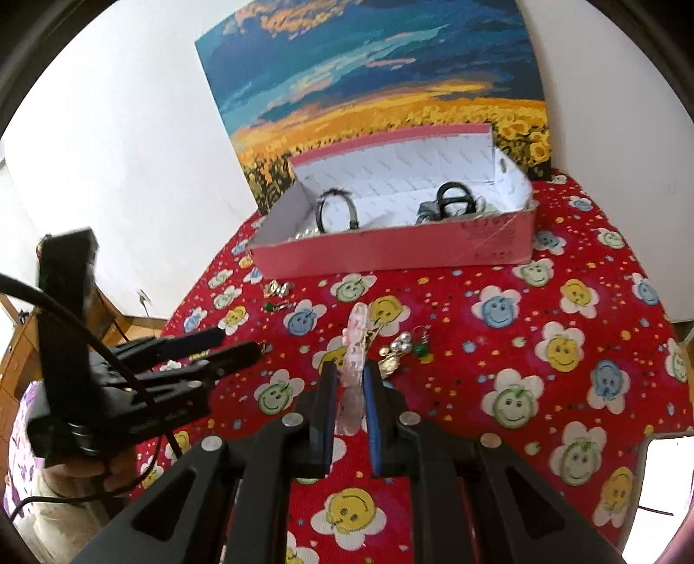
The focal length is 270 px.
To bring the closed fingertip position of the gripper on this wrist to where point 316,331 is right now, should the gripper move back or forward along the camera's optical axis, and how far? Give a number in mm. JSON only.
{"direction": "forward", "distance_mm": 89}

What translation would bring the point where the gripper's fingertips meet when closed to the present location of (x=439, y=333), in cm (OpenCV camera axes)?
(6.3, -1.3, 5.0)

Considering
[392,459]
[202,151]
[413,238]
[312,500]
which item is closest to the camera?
[392,459]

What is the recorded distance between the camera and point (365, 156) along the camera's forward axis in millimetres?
310

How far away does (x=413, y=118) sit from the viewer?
0.286 m

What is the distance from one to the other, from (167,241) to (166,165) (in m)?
0.286

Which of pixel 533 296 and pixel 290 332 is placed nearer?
pixel 533 296

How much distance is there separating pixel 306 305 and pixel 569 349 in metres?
0.220

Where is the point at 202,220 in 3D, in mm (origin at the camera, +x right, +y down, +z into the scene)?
(-377, -208, 597)

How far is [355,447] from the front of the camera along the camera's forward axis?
0.461ft

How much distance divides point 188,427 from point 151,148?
66.8 centimetres

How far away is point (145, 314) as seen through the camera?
4.141 ft

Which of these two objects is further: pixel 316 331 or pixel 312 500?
pixel 316 331

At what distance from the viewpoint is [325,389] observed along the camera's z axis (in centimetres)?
9.1

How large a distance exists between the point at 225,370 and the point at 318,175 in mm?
296

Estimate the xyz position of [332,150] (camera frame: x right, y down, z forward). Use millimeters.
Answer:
(-20, -198, 312)

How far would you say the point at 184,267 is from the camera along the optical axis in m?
0.768

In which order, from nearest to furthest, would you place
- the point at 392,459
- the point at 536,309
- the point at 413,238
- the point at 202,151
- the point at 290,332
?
the point at 392,459
the point at 536,309
the point at 413,238
the point at 290,332
the point at 202,151

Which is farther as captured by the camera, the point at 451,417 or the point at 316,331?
the point at 316,331

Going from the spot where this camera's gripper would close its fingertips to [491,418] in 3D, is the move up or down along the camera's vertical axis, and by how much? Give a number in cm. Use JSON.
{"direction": "down", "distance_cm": 3.1}

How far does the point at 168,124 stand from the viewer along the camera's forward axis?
0.400 meters

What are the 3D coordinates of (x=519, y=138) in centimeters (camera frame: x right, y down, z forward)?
(22.9, -21.6, 25.1)

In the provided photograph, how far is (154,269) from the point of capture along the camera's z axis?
85.0 centimetres

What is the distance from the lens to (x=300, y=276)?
274mm

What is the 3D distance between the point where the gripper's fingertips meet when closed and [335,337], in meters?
0.078

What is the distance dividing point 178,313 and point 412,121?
1.362 feet
